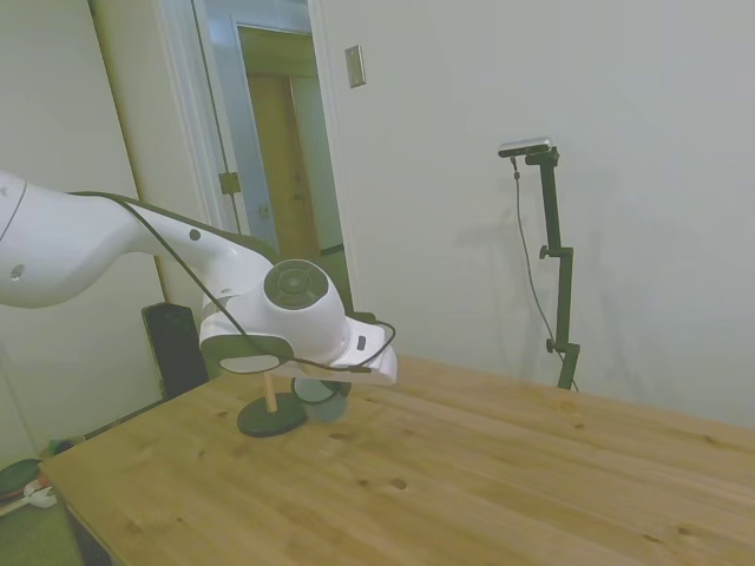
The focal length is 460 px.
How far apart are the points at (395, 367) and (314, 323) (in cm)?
19.6
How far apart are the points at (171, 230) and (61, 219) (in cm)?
13.2
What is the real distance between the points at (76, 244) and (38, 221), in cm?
3.3
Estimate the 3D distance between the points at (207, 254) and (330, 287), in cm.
17.0
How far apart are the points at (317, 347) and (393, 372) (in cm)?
14.6
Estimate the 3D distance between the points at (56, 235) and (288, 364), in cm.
36.0
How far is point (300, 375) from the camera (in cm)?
70.7
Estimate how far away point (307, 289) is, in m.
0.51
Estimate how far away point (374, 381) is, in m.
0.69
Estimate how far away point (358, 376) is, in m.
0.68
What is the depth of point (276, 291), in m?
0.51
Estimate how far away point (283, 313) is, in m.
0.50
